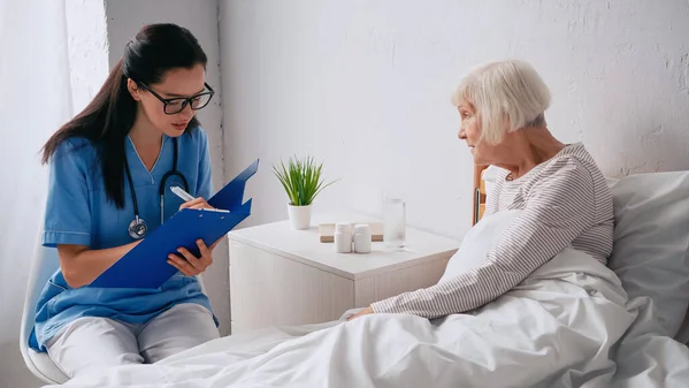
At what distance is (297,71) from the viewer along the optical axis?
273 centimetres

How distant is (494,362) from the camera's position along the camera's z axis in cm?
131

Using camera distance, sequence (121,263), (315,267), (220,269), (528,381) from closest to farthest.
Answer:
(528,381) < (121,263) < (315,267) < (220,269)

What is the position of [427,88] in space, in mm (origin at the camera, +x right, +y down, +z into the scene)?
(255, -325, 2275)

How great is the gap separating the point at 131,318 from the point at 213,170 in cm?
133

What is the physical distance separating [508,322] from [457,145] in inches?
34.6

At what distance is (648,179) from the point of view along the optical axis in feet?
5.51

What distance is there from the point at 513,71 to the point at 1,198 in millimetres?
1825

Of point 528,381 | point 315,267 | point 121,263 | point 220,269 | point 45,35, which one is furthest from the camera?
point 220,269

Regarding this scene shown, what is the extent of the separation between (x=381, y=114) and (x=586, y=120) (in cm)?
75

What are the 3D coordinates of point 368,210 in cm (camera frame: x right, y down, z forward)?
(8, 6, 255)

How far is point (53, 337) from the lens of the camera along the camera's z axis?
1.81 m

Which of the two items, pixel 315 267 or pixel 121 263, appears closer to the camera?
pixel 121 263

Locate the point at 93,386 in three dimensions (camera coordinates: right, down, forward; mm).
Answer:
(-457, 350, 1349)

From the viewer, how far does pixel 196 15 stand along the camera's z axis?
9.74ft

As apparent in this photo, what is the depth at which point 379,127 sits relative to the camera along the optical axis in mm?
2459

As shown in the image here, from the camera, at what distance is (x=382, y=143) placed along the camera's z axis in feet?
8.07

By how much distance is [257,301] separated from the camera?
2.32 m

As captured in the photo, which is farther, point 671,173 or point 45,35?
point 45,35

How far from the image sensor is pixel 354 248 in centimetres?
212

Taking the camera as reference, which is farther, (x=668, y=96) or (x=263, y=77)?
(x=263, y=77)

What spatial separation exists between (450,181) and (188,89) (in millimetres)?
863

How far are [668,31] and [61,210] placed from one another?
1.49m
